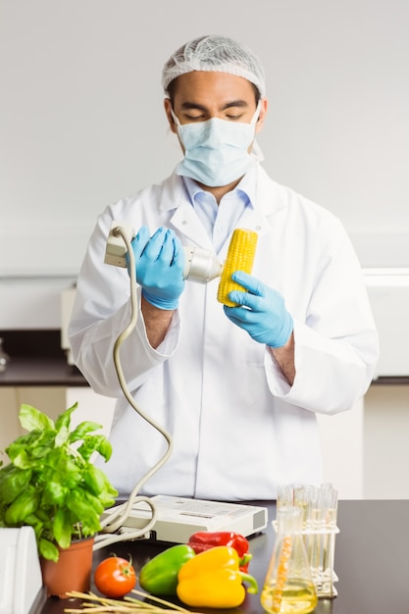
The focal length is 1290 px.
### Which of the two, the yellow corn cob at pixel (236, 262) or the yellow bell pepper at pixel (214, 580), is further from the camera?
The yellow corn cob.

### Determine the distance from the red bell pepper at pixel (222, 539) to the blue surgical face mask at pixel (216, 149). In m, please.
About 0.813 m.

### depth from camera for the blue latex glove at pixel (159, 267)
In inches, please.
About 81.8 in.

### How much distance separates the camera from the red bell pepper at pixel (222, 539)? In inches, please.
About 69.9 in.

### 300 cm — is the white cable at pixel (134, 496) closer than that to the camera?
Yes.

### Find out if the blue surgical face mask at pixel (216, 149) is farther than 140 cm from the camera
Yes.

